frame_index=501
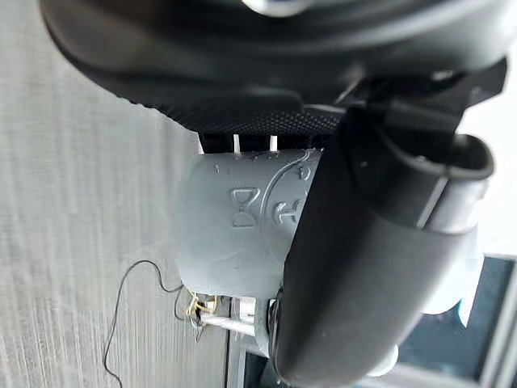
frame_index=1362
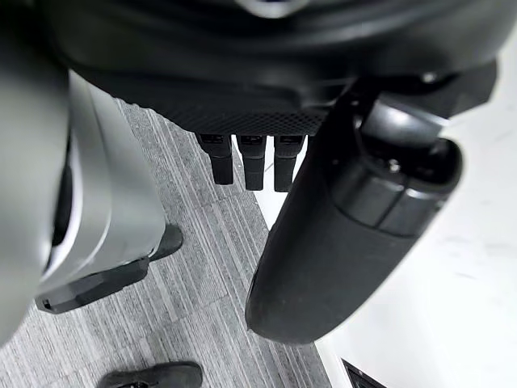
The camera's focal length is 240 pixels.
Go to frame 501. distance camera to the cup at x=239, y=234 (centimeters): 8
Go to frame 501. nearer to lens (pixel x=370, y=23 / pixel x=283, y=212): pixel x=370, y=23
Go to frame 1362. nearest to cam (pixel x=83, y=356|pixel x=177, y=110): pixel x=177, y=110
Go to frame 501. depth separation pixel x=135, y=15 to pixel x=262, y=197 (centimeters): 5
